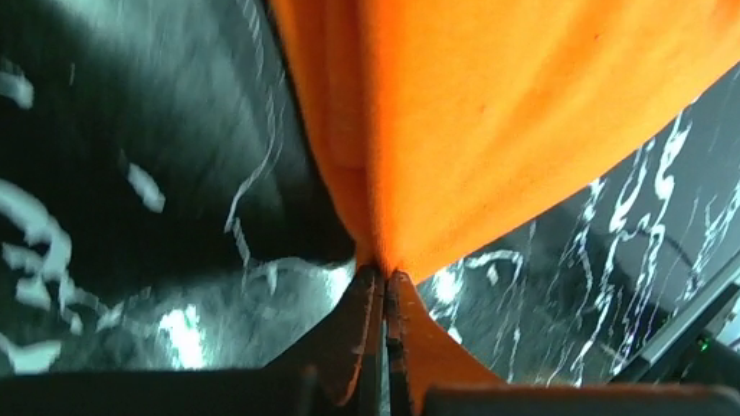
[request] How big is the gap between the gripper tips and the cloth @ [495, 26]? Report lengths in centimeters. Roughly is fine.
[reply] About 7cm.
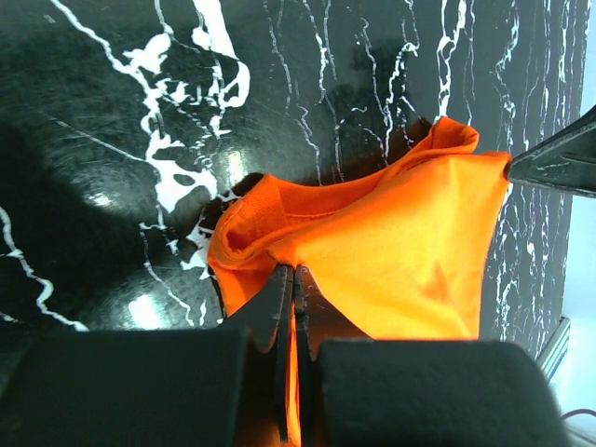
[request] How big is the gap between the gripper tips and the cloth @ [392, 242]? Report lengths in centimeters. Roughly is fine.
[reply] About 6cm.
